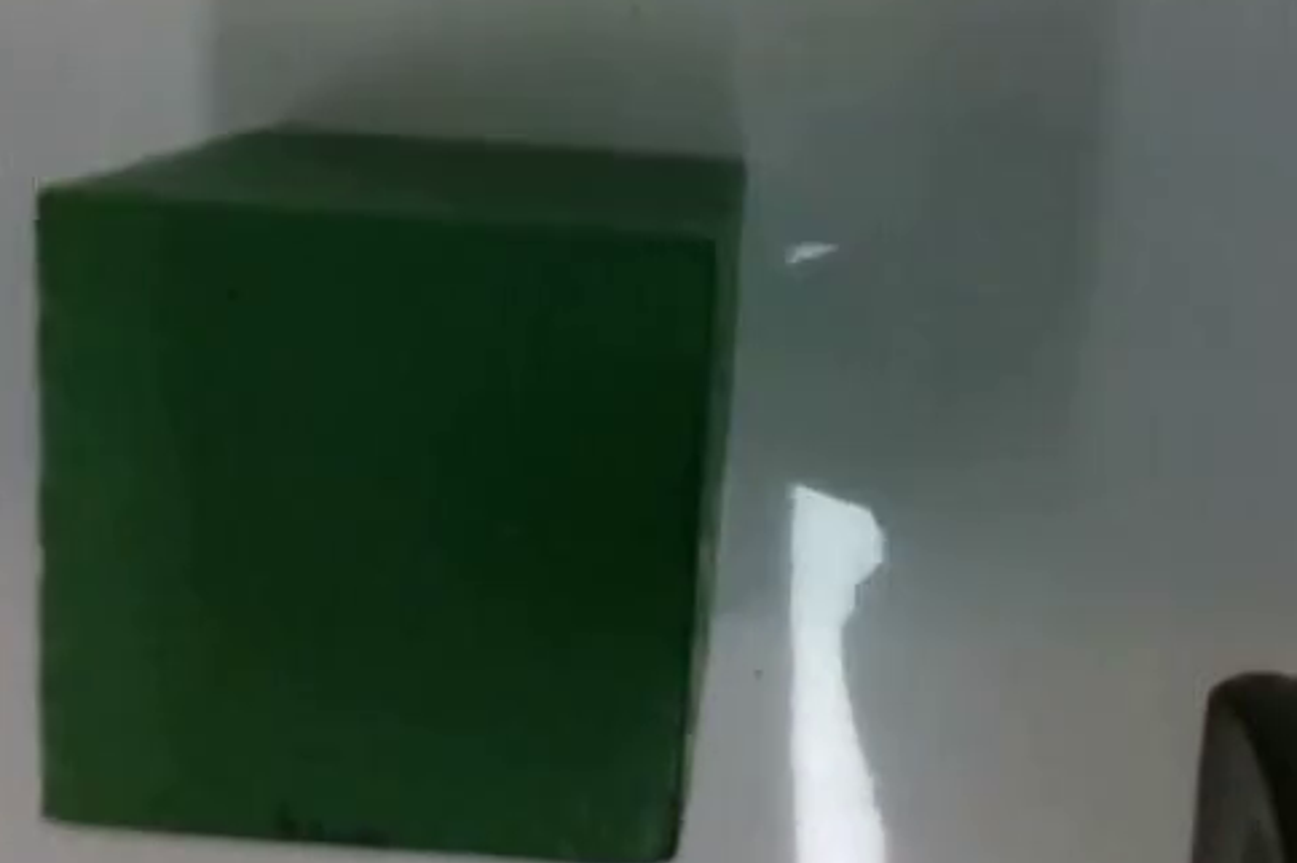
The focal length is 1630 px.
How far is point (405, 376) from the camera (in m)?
0.121
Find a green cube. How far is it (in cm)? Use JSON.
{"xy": [387, 397], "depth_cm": 12.1}
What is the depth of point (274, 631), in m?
0.124
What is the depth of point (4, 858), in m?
0.187
